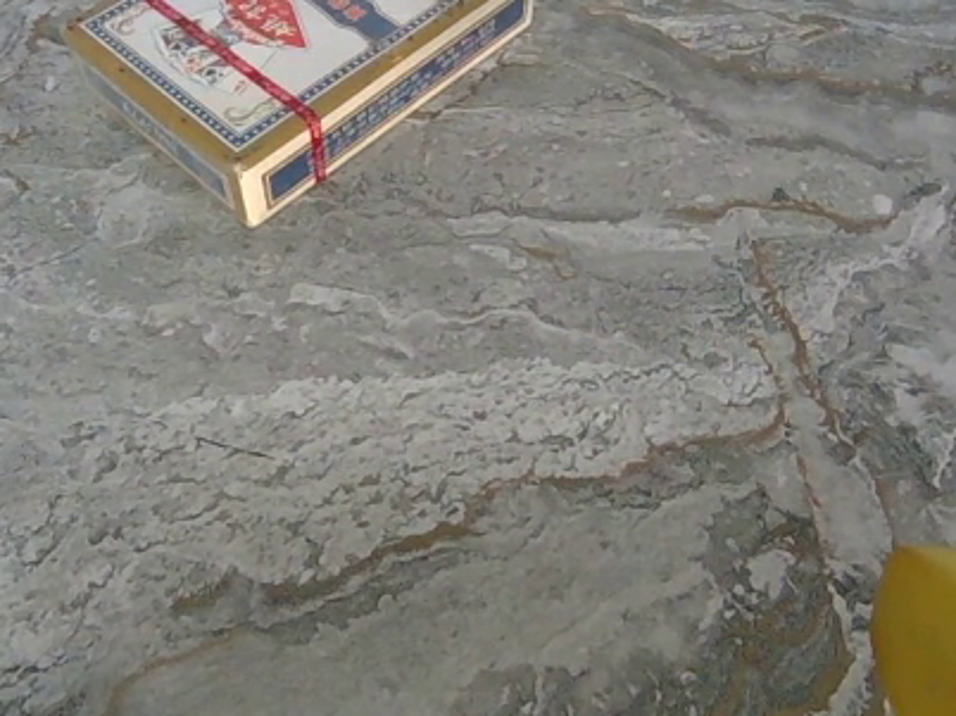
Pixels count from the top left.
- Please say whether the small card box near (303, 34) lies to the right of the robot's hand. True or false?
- False
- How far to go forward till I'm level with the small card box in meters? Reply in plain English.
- The approach-axis offset between the TCP and the small card box is 0.126 m.
